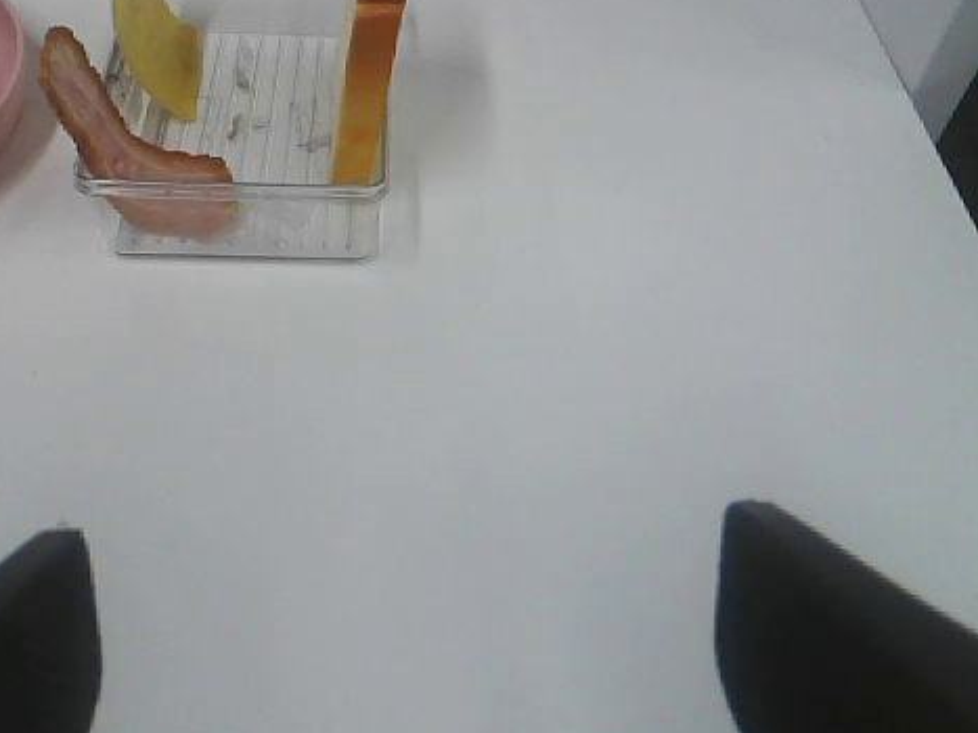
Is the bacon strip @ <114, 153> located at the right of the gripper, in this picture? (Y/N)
N

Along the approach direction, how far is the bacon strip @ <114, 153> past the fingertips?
approx. 0.346 m

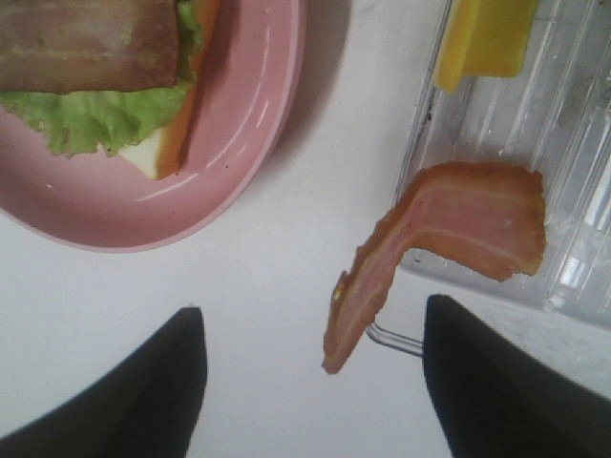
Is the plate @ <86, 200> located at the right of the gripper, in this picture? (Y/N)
N

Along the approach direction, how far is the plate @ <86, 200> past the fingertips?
approx. 0.131 m

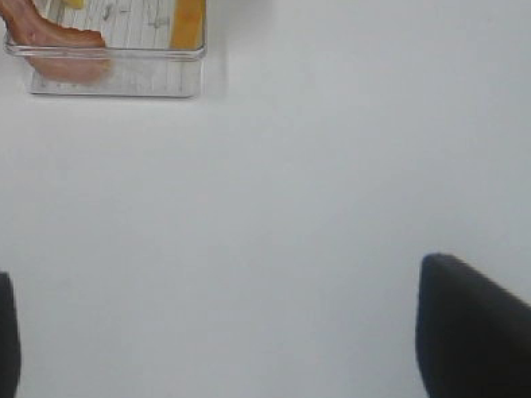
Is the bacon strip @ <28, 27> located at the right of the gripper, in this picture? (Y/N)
N

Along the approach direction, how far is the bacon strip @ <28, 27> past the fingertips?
approx. 0.347 m

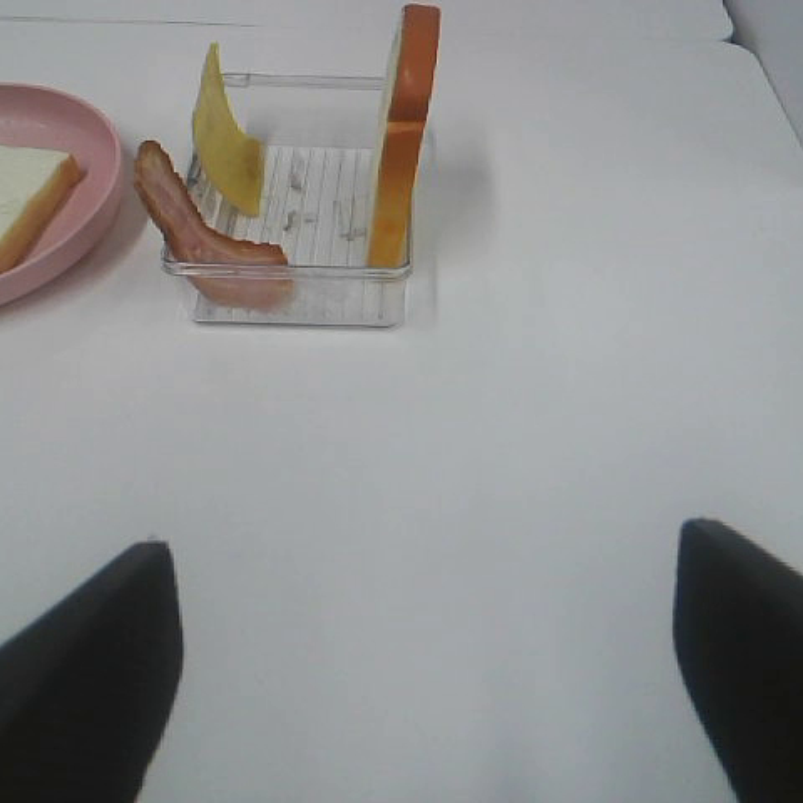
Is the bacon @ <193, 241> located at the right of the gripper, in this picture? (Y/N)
N

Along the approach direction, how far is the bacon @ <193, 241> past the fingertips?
approx. 0.346 m

